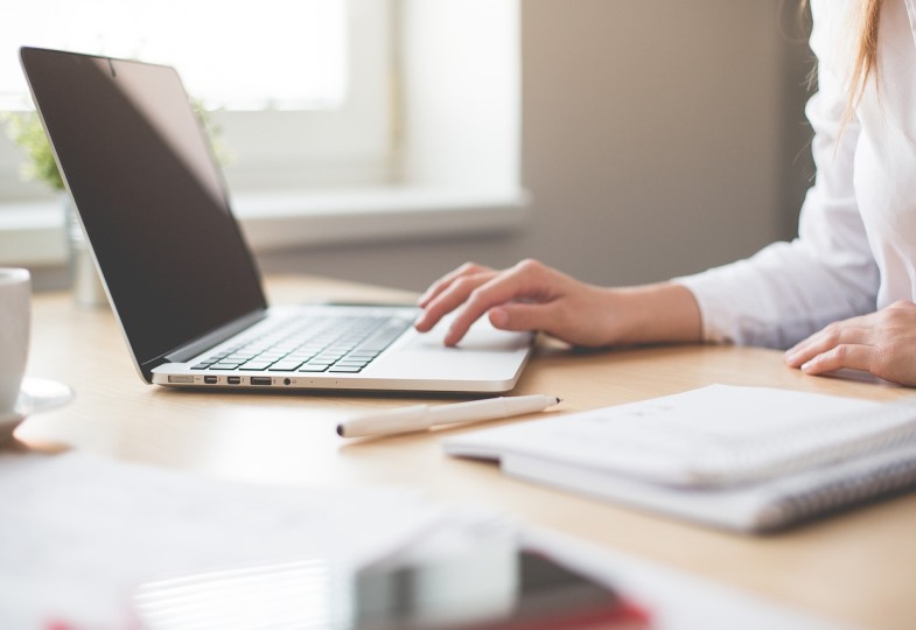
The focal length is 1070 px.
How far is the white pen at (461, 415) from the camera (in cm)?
65.0
